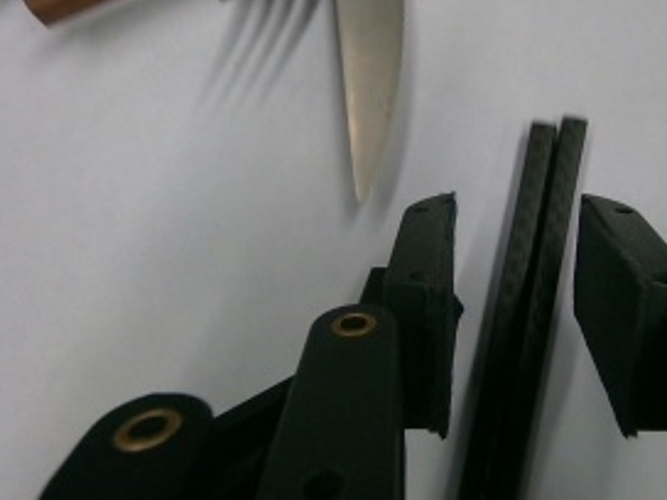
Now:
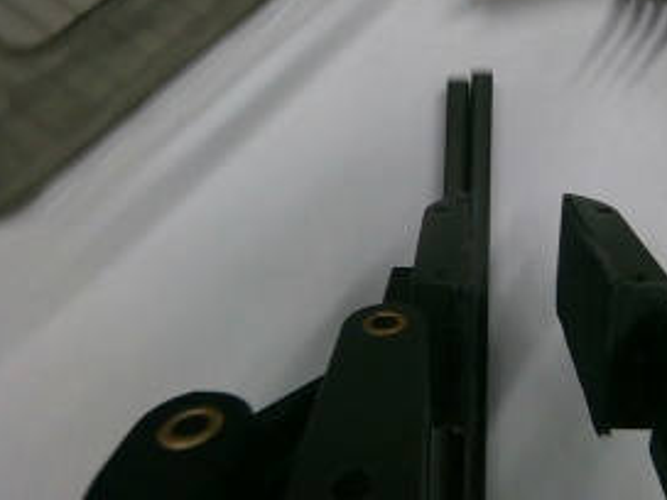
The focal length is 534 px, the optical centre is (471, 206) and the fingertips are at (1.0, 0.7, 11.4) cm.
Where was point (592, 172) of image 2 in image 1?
[237, 210]
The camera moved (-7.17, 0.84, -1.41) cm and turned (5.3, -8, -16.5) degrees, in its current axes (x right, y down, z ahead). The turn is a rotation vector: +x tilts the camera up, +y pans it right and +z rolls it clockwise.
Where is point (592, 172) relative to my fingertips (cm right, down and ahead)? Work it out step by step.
In image 1: (237, 210)
Lens distortion: small
Corrected for the turn = (237, 210) rotated by (-5.3, 8, 16.5) degrees = (322, 204)
Shift in x = 322 − 592 = -270 px
Pixels from centre = 322 − 471 = -149 px
Depth = (focal length × move right − pixels from centre × move ahead) ÷ shift = (534 × (-7.17) − (-149) × (-1.41)) ÷ (-270) = (-3828.78 − 210.09) ÷ (-270) = -4038.87 ÷ (-270) = 15.0 cm
Right of the camera = (x − centre x) × depth ÷ focal length = (592 − 471) × 15.0 ÷ 534 = 3.4 cm
Down from the camera = (y − centre y) × depth ÷ focal length = (172 − 206) × 15.0 ÷ 534 = -1.0 cm
From the fingertips = (right, down, depth) − fingertips = (3.4, -1.0, 15.0) − (1.0, 0.7, 11.4) = (2.4, -1.7, 3.6) cm
Between the fingers? no
